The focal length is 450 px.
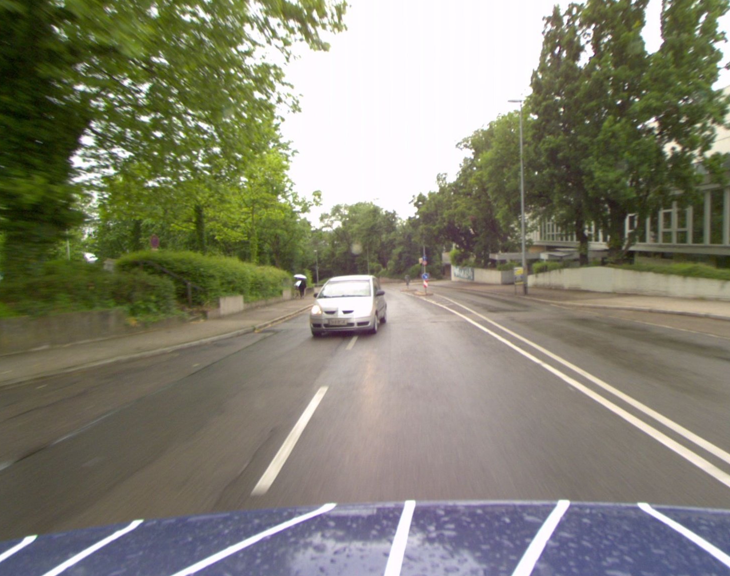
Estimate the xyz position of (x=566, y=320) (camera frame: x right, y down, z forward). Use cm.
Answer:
(641, 103, 1376)

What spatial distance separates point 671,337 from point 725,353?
200cm

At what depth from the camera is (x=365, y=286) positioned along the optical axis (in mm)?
13338

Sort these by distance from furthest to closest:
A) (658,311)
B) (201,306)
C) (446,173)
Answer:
(446,173), (201,306), (658,311)

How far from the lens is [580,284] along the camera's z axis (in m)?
24.5

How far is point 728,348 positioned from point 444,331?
6.31 m

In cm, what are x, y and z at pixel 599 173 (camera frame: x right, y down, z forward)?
(920, -444, 1671)

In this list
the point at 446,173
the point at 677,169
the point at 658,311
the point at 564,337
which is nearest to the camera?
the point at 564,337

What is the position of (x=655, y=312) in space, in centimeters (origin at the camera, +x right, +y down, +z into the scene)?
(895, 76, 1308)

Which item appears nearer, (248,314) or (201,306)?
(201,306)

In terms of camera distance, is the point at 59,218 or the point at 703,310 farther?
the point at 703,310

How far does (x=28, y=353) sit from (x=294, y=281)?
26.3 m

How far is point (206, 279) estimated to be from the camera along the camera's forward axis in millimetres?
16886

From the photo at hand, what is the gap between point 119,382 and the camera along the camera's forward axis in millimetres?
8272

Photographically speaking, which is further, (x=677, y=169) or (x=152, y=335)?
(x=677, y=169)

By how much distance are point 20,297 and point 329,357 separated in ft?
22.0

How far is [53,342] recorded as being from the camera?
404 inches

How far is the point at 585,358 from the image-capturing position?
7874 millimetres

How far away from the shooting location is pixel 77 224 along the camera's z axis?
35.0ft

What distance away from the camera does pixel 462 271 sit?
57281 mm

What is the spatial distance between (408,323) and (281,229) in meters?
22.2

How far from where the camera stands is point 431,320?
1510cm

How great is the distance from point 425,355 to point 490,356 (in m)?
1.29
